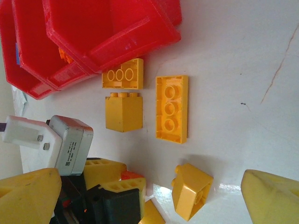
With respect to the fingers, the tilted yellow block at (191, 196) is located on the right.
In gripper coordinates, the vertical delta from the gripper's pointing axis to the tilted yellow block at (191, 196) is 5.4 cm down.
Along where the gripper points, the separation between its tips and the tilted yellow block at (191, 196) is 3.2 cm.
